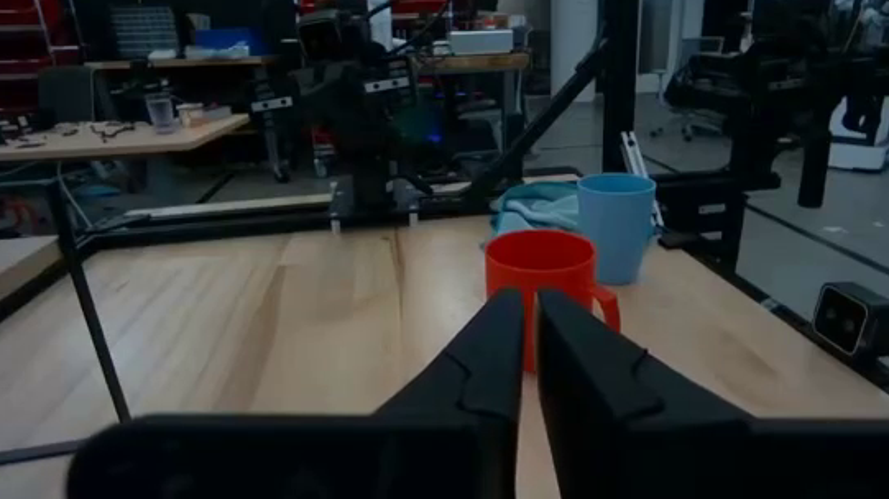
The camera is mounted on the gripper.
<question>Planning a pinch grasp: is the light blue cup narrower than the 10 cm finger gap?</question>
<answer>yes</answer>
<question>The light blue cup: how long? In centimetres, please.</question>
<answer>roughly 11.8 cm</answer>
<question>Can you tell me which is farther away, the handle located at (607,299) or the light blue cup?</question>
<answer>the light blue cup</answer>
